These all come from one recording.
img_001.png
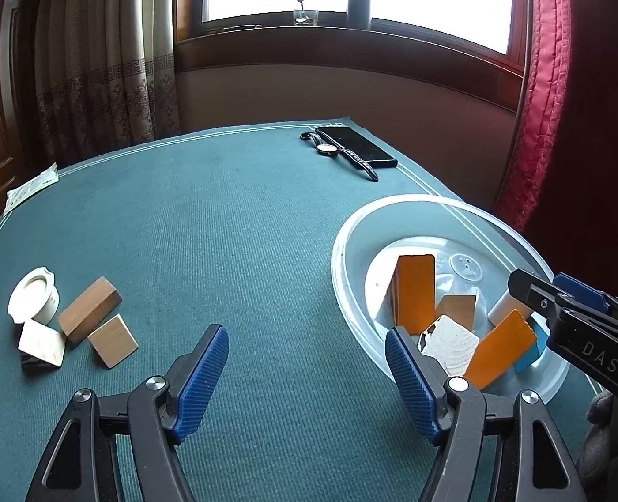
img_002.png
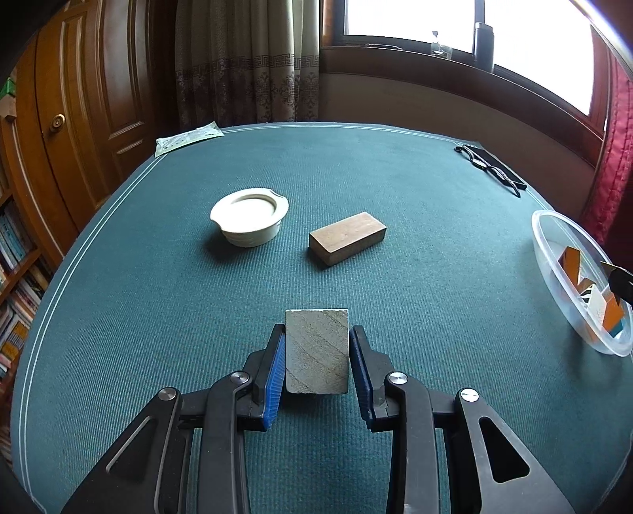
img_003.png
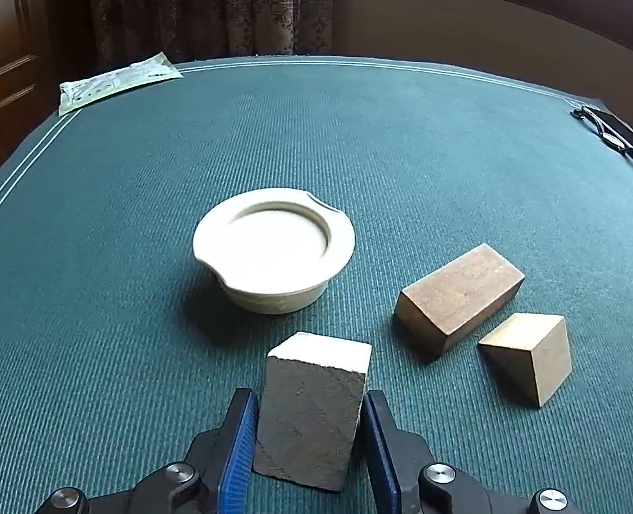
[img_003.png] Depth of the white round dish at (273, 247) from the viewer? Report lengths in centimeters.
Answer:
About 15.5cm.
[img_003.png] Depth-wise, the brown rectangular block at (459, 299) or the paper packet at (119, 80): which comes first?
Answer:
It looks like the brown rectangular block is nearer.
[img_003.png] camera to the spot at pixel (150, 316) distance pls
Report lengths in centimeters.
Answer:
Around 15.2cm.
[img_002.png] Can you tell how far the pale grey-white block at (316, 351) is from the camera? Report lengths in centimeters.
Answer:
Around 10.6cm.
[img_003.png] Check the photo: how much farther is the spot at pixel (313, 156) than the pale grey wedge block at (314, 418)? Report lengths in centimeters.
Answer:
About 14.5cm.
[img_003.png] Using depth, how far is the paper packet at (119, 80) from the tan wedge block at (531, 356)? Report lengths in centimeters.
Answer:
Looks like 46.7cm.
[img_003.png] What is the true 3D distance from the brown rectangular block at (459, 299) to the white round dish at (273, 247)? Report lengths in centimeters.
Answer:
Approximately 7.8cm.
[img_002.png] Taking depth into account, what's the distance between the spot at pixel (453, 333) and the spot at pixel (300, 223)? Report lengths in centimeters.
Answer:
approx 15.4cm
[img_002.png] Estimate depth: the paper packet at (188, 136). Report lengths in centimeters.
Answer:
Somewhere near 40.4cm.
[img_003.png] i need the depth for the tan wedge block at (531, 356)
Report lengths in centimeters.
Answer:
Its depth is about 12.2cm.
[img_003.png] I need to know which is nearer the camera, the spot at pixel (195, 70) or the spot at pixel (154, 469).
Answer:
Should be the spot at pixel (154, 469).
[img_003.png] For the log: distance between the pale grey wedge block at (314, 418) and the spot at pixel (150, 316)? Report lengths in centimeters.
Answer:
Around 8.8cm, point to point.
